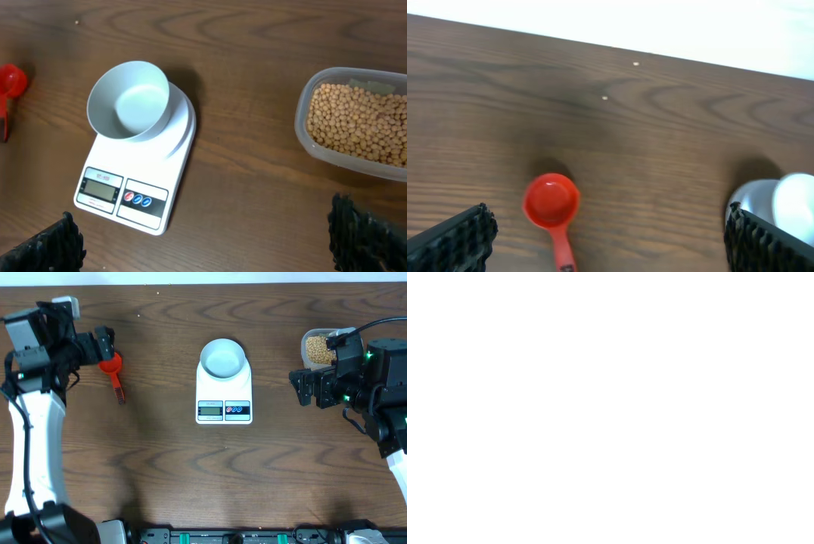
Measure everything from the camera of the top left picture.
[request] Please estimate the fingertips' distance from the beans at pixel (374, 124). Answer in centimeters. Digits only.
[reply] 28.4
